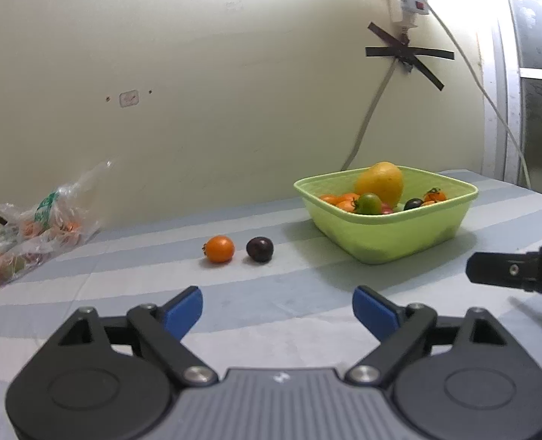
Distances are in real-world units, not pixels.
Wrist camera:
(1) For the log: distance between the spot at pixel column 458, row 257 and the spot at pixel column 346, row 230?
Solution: Roughly 11.8 centimeters
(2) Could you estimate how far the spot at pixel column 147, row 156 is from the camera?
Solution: Roughly 42.7 centimeters
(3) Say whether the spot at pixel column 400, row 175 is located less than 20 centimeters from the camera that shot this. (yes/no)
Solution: No
